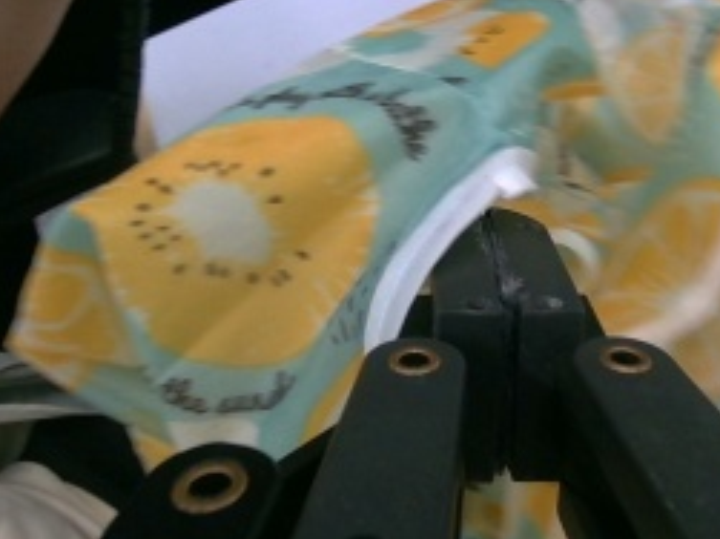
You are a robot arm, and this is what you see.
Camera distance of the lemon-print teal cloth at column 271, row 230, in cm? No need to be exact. Its depth is about 12 centimetres.
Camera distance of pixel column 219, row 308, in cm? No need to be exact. Its depth is about 11 centimetres.
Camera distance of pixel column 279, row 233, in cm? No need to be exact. Its depth is about 12 centimetres.
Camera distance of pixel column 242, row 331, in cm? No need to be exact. Its depth is about 11 centimetres.
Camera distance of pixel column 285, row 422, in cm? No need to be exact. Its depth is about 10 centimetres.
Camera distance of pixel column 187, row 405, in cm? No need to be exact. Its depth is about 11 centimetres.
